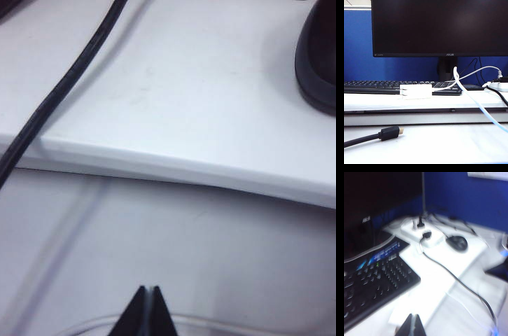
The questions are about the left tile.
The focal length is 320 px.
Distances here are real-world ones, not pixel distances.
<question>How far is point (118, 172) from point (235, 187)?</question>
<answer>Looks like 5.6 centimeters.</answer>
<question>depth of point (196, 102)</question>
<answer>Close to 15.9 centimeters.</answer>
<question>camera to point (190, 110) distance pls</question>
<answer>That's 15.6 centimeters.</answer>
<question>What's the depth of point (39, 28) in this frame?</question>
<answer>The depth is 21.2 centimeters.</answer>
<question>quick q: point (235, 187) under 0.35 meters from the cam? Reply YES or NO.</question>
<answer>YES</answer>
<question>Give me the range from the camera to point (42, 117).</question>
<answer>It's roughly 15.1 centimeters from the lens.</answer>
